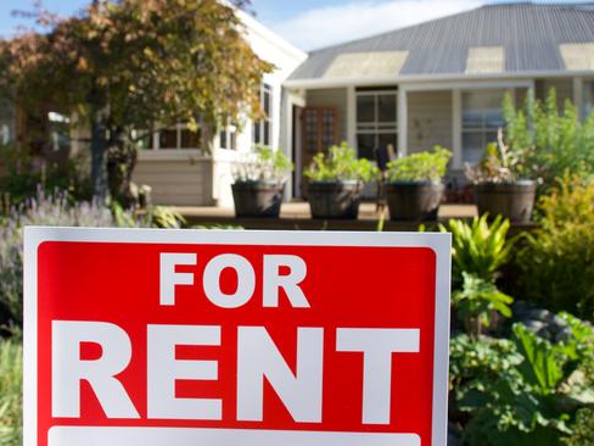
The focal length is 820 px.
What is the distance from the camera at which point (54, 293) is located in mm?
1299

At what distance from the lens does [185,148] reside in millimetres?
13384

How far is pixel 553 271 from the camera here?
7.22 metres

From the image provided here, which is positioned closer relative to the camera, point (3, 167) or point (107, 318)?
point (107, 318)

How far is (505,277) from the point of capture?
25.5 ft

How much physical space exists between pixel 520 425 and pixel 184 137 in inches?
415

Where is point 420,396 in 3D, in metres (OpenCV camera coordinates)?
(0.20, 0.28, 1.31)

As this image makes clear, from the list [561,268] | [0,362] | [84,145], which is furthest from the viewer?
[84,145]

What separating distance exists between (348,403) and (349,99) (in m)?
15.9

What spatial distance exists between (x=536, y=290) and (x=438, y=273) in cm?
634

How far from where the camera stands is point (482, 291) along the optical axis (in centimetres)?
550

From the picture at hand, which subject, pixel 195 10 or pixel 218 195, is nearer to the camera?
pixel 195 10

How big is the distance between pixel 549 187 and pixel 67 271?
828 cm

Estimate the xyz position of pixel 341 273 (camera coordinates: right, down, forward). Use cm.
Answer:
(7, 8, 130)

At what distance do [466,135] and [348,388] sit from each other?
1629 cm

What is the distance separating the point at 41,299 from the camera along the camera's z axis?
1297mm

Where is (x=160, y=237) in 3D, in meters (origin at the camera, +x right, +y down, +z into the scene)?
(-0.22, 0.02, 1.29)

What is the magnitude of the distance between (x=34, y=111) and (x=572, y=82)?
10.5 metres

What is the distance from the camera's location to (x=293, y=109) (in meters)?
17.3

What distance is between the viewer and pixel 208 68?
338 inches

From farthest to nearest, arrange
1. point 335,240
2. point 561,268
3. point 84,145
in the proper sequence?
point 84,145 → point 561,268 → point 335,240

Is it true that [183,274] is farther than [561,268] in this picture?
No

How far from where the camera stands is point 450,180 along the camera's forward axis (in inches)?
617
